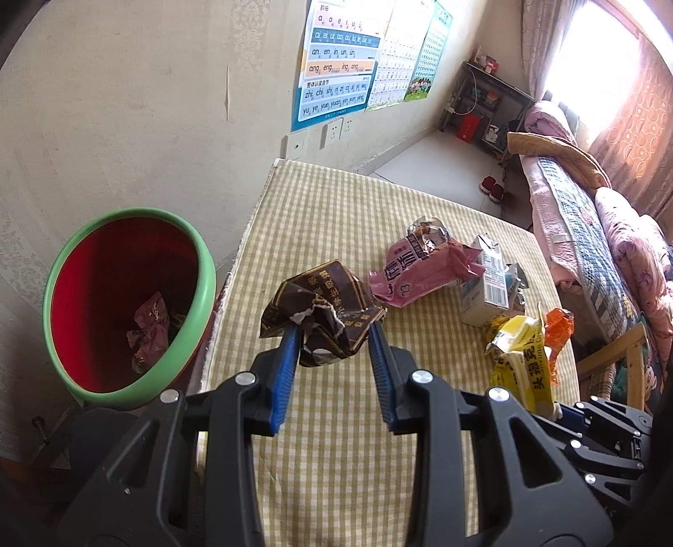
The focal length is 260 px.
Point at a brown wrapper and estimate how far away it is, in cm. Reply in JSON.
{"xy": [328, 329], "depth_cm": 11.6}
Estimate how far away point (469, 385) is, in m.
0.234
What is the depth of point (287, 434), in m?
0.182
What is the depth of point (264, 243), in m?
0.297
